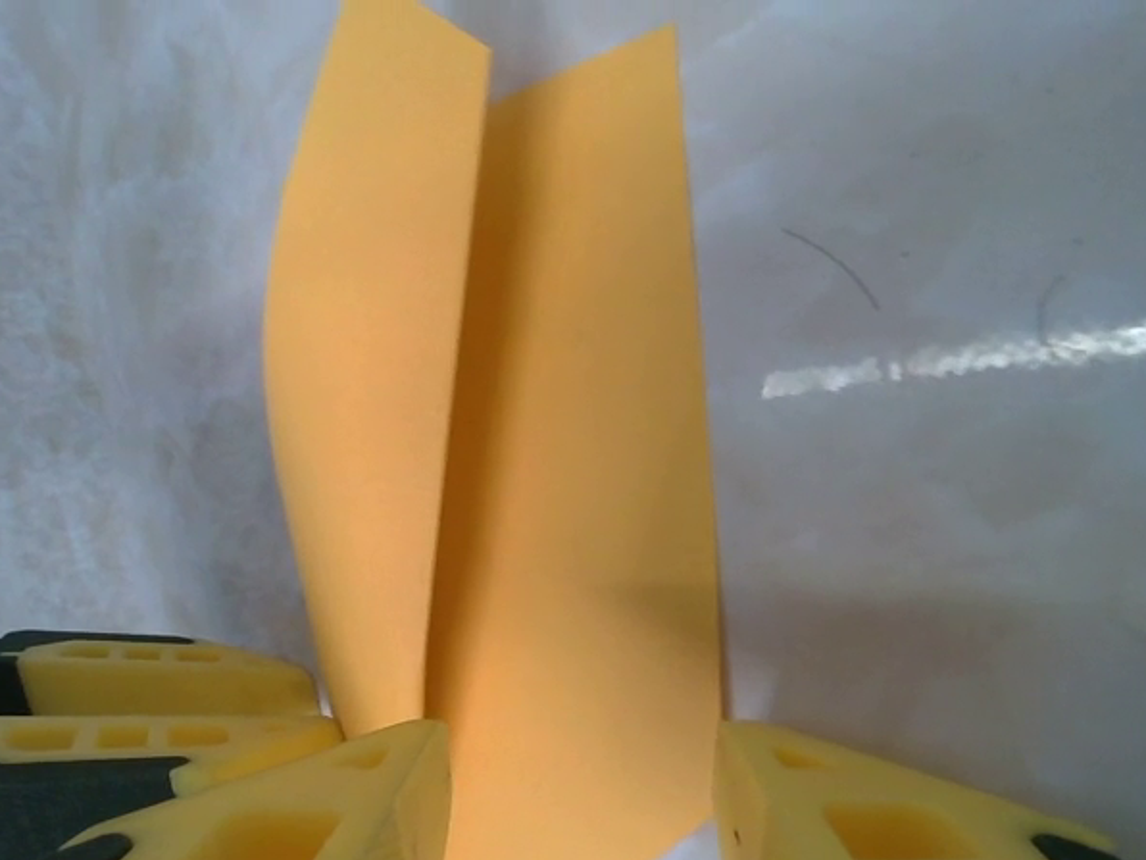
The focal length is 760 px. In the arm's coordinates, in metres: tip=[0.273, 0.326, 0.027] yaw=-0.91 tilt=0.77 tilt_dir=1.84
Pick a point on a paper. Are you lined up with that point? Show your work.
Paper: at (570, 580)
Spot straight below the gripper: (662, 707)
Offset right in the picture ≈ -0.016 m
Offset up in the picture ≈ 0.016 m
Picture right, in the arm's axes = (cos(yaw), sin(yaw)) = (cos(-0.91), sin(-0.91)) = (0.614, -0.790)
Picture up, in the arm's axes = (-sin(yaw), cos(yaw)) = (0.790, 0.614)
Move = offset right * picture right + offset up * picture up = -0.016 * (0.614, -0.790) + 0.016 * (0.790, 0.614) = (0.003, 0.022) m
Target = tip + move = (0.273, 0.326) + (0.003, 0.022) = (0.276, 0.348) m
Distance to move = sqrt(0.003^2 + 0.022^2) = 0.022 m
Lined up (within 0.02 m)? 0.022 >= 0.02, so no
